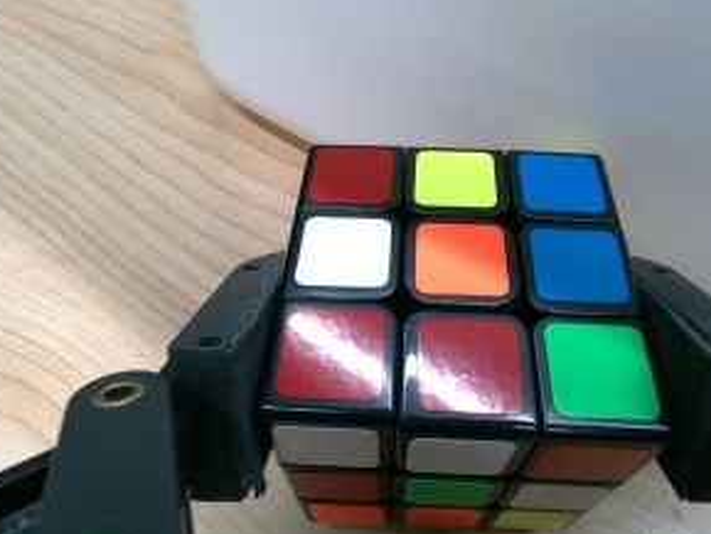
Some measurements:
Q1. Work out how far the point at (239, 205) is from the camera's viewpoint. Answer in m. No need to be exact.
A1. 0.18 metres

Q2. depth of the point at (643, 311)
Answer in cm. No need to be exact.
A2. 8 centimetres

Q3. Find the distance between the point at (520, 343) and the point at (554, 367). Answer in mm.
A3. 6 millimetres

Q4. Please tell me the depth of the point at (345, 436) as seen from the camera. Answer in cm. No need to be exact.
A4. 8 centimetres

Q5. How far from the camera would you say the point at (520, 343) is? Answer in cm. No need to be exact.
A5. 8 centimetres

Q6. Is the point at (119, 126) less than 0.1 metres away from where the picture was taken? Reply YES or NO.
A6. NO

